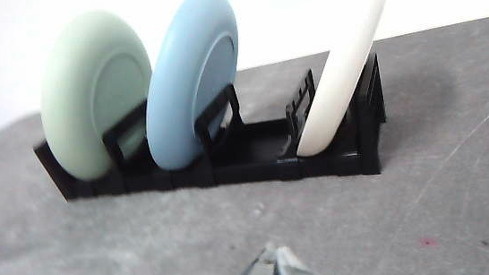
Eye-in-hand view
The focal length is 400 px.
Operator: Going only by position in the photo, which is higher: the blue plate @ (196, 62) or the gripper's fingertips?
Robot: the blue plate @ (196, 62)
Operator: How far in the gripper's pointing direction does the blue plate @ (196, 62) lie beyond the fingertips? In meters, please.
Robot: 0.273 meters
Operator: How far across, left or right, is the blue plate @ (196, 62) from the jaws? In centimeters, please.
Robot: 7.3 centimeters to the left
